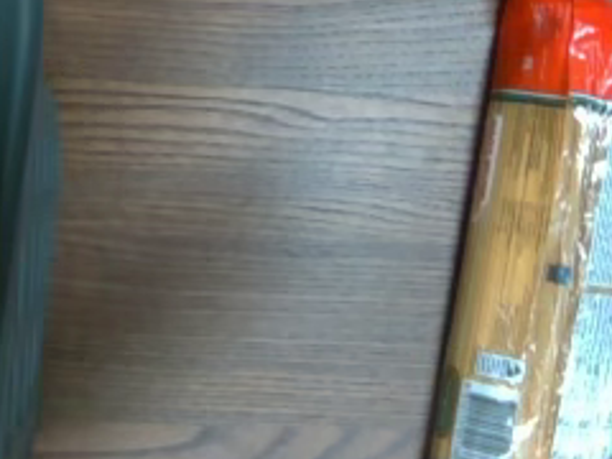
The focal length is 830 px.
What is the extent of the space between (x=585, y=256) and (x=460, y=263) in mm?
62

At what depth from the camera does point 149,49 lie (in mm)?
384

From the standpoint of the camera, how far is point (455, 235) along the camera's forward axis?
40.9 centimetres

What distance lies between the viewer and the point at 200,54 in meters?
0.387

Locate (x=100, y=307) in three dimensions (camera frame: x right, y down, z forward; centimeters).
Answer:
(-9.7, 3.6, 39.6)

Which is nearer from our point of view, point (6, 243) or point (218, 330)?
point (6, 243)

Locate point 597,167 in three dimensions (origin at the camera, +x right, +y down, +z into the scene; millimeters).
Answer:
(129, -28, 369)

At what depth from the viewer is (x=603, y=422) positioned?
387 mm

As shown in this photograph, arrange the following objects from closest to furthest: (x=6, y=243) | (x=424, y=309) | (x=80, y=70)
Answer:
1. (x=6, y=243)
2. (x=80, y=70)
3. (x=424, y=309)

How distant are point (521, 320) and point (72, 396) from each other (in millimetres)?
213

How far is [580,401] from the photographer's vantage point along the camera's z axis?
383 millimetres

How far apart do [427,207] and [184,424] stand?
157 mm

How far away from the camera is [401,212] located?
1.329 feet

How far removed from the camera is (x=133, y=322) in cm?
39.8

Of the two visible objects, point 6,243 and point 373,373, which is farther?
point 373,373

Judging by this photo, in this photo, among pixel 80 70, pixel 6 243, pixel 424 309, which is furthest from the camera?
pixel 424 309

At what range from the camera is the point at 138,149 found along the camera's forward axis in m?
0.389

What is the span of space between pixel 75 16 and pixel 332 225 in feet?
0.515

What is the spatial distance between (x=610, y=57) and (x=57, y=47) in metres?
0.253

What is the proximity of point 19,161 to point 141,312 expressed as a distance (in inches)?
10.75

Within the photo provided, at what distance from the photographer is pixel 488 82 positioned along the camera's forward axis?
403 mm

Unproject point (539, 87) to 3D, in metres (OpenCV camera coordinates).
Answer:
(0.106, -0.065, 0.374)
